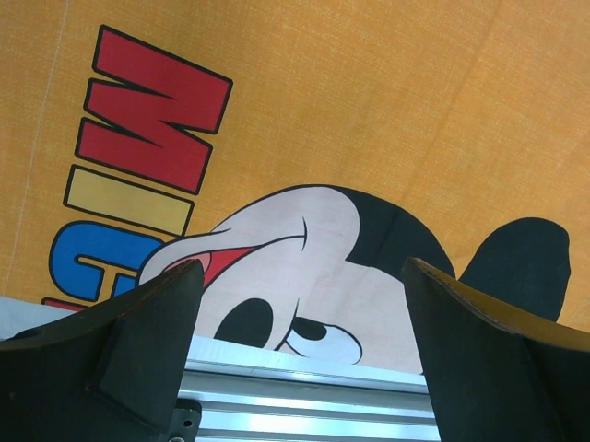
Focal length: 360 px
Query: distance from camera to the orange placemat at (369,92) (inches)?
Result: The camera is 9.2 in from the orange placemat at (369,92).
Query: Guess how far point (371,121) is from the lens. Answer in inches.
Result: Roughly 9.5 in from the viewpoint.
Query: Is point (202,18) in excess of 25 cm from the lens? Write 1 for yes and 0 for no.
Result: 0
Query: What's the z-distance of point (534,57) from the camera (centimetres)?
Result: It's roughly 25.0 cm from the lens.
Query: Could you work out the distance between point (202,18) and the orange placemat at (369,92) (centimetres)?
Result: ~10.9 cm
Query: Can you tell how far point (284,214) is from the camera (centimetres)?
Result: That's 25.2 cm.
